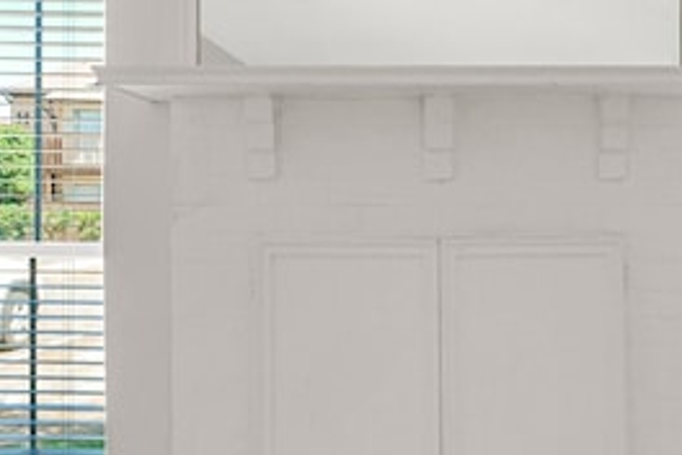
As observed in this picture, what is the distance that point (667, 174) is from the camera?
126 inches

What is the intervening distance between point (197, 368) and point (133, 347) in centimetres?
25

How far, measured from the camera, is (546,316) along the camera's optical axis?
3200 millimetres

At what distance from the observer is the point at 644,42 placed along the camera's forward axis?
3187 mm

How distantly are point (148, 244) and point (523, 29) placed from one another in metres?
1.30

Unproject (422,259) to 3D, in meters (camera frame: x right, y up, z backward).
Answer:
(0.24, -0.09, -3.25)

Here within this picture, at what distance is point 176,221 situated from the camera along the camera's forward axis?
3365 millimetres

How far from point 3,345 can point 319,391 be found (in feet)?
3.41

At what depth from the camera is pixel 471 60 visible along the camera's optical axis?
10.6 feet

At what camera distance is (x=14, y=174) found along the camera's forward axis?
360 centimetres

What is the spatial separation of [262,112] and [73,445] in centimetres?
122

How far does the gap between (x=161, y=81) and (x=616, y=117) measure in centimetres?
127

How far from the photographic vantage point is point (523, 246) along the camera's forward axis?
3221 millimetres

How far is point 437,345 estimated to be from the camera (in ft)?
10.6

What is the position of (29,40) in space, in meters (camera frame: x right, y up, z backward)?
(-0.96, 0.58, -3.58)

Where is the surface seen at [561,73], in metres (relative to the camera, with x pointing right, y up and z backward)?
(0.59, 0.41, -2.88)

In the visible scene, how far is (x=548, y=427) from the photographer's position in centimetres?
319

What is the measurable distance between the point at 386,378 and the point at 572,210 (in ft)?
2.41
